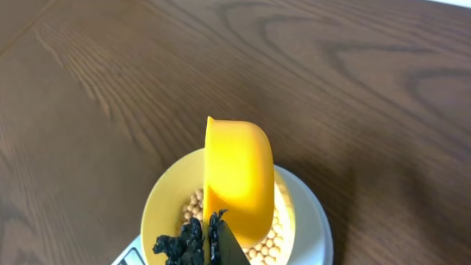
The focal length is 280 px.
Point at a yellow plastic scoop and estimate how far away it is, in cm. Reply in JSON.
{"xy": [239, 173], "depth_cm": 11.7}
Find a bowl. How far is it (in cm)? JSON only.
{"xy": [181, 179], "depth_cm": 24.8}
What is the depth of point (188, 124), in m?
0.36
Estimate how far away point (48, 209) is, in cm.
39.4
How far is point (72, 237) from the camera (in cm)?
35.3
